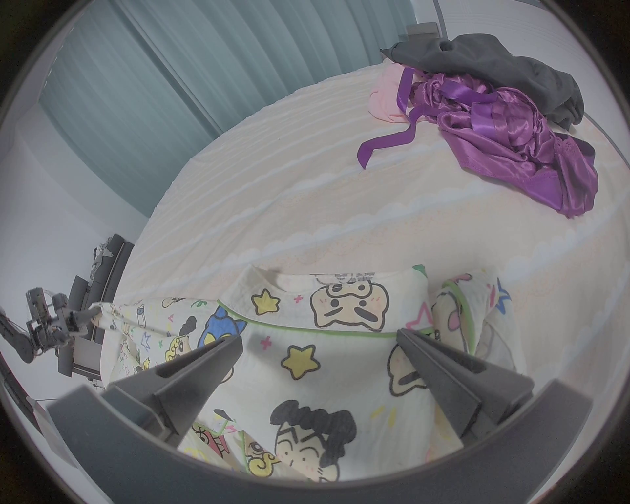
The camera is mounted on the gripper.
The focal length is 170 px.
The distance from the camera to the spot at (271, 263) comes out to 15.4 cm.
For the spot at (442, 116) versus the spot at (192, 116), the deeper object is the spot at (192, 116).
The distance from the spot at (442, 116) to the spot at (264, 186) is 24.8 cm.
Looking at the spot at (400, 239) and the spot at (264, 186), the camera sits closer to the spot at (400, 239).
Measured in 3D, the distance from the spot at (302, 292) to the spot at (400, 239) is 8.1 cm.
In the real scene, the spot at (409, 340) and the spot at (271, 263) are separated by 12.4 cm, point to point.
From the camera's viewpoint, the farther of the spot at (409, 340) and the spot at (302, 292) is the spot at (302, 292).
